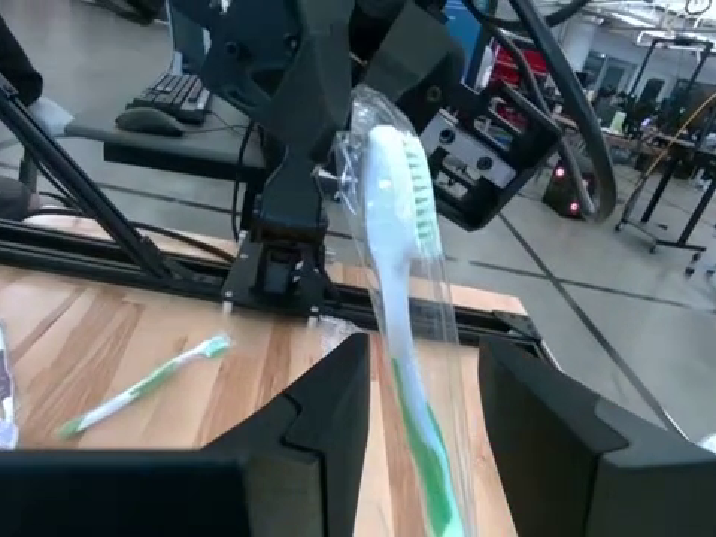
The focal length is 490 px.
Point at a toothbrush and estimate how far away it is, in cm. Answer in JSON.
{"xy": [215, 345], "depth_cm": 52.9}
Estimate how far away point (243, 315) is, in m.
0.603
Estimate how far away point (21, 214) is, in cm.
64.5
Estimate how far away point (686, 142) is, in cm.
462.6
